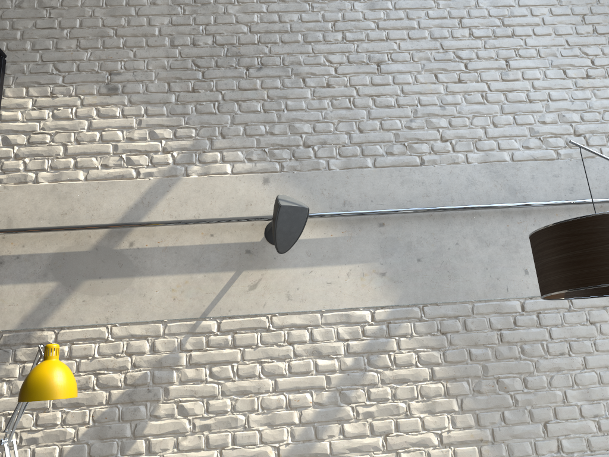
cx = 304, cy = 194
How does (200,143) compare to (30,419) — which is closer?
(30,419)

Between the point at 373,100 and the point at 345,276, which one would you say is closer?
the point at 345,276

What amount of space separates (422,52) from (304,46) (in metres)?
0.74

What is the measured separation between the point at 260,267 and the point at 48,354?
1.13 m

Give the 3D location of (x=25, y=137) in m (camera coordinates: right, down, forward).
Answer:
(-1.58, -0.32, 2.99)

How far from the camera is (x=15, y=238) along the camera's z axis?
2.80 meters

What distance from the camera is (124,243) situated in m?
2.82

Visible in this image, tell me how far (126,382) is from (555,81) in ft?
9.87

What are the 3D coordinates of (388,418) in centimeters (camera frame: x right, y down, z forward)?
(42, 112, 263)

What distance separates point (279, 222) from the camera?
8.52 ft

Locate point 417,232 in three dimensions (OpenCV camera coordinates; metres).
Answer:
(0.63, 0.21, 2.92)

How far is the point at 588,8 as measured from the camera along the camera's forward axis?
11.4 ft

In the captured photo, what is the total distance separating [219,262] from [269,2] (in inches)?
66.4

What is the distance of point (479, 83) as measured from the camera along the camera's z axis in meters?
3.24

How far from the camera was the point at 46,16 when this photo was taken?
3.23m

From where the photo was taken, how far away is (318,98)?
10.4 feet

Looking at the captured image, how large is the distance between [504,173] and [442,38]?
37.5 inches

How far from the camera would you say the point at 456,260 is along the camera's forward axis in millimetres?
2885

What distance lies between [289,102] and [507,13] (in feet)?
5.12

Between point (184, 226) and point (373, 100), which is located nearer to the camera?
point (184, 226)

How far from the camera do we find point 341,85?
319 cm
